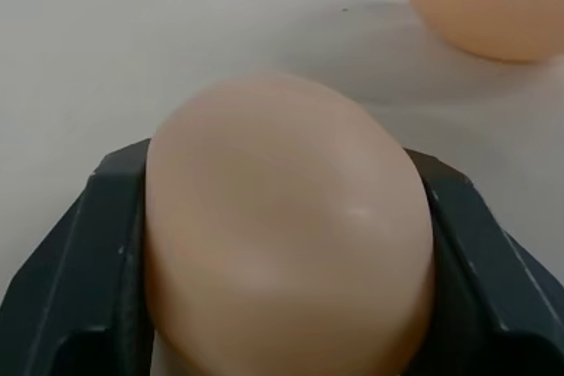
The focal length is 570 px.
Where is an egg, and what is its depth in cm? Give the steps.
Position in the image: (290, 235)
Edges: (146, 244), (432, 244)
Apparent span = 432 - 146 = 286 px
Physical span ~ 3.5 cm
Depth = focal length * physical span / apparent span = 570 * 3.5 / 286 = 7.0 cm
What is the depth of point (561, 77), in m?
0.124
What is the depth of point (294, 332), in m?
0.063
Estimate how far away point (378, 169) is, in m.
0.072
